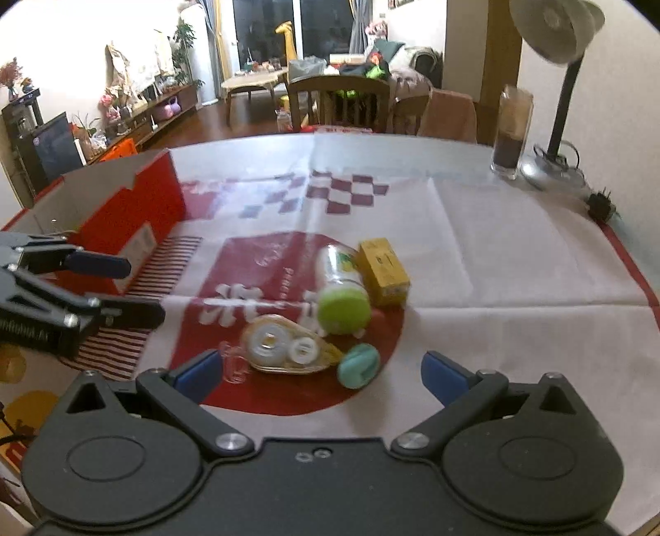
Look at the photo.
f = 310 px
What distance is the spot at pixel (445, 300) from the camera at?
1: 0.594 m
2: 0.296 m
2: 0.296 m
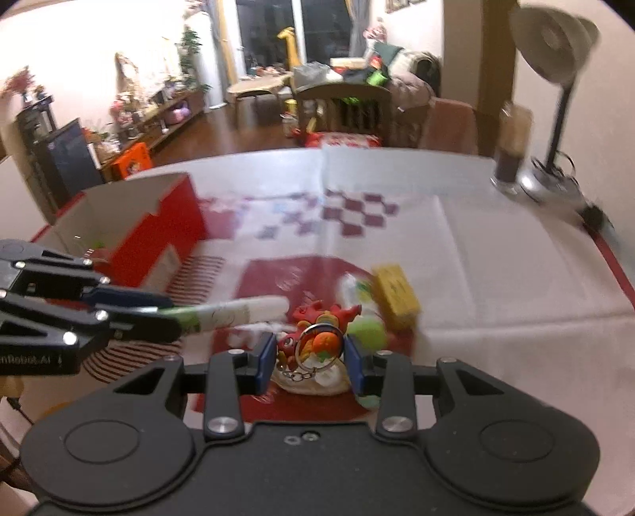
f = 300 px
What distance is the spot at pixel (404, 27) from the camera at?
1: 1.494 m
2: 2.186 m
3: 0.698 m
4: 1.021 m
2: 2.186 m
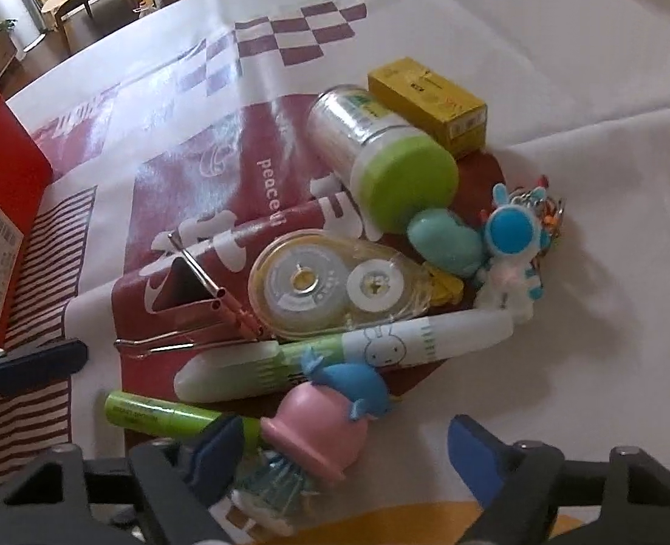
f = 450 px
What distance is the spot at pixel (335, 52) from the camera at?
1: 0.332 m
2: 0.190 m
1: 0.332 m
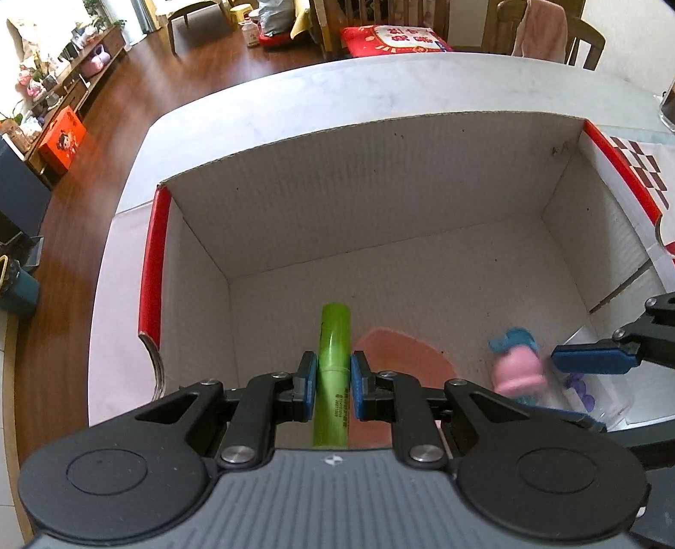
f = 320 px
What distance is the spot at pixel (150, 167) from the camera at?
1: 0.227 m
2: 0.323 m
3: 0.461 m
2: 0.323 m
